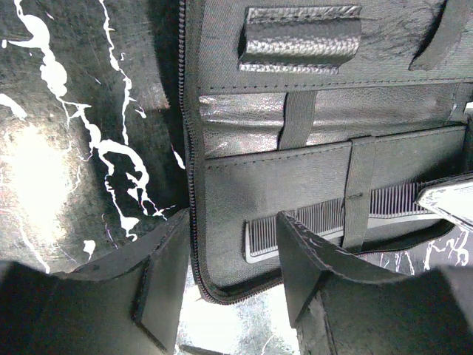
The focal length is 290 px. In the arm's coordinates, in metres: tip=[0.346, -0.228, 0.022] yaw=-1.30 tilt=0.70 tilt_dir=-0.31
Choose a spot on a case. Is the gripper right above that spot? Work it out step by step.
Case: at (221, 185)
Where the gripper would land: (230, 214)
Error right in the picture: about -0.005 m
Error up in the picture: about 0.017 m
Picture right, in the arm's axes = (cos(yaw), sin(yaw)) = (cos(-1.30), sin(-1.30)) = (0.267, -0.964)
Picture up, in the arm's axes = (-sin(yaw), cos(yaw)) = (0.964, 0.267)
Move = error right * picture right + error up * picture up = -0.005 * (0.267, -0.964) + 0.017 * (0.964, 0.267) = (0.015, 0.009) m
New position = tip + move = (0.346, -0.228) + (0.015, 0.009) = (0.361, -0.219) m
Distance to move = sqrt(0.015^2 + 0.009^2) = 0.017 m
Lined up (within 0.02 m)? 0.017 < 0.02, so yes
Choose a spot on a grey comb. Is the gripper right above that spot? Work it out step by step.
Grey comb: at (317, 221)
Where the gripper would land: (230, 214)
Error right in the picture: about 0.059 m
Error up in the picture: about -0.014 m
Picture right, in the arm's axes = (cos(yaw), sin(yaw)) = (cos(-1.30), sin(-1.30)) = (0.267, -0.964)
Picture up, in the arm's axes = (-sin(yaw), cos(yaw)) = (0.964, 0.267)
Move = error right * picture right + error up * picture up = 0.059 * (0.267, -0.964) + (-0.014) * (0.964, 0.267) = (0.002, -0.061) m
New position = tip + move = (0.346, -0.228) + (0.002, -0.061) = (0.348, -0.289) m
Distance to move = sqrt(0.002^2 + (-0.061)^2) = 0.061 m
Lined up (within 0.02 m)? 0.061 >= 0.02, so no
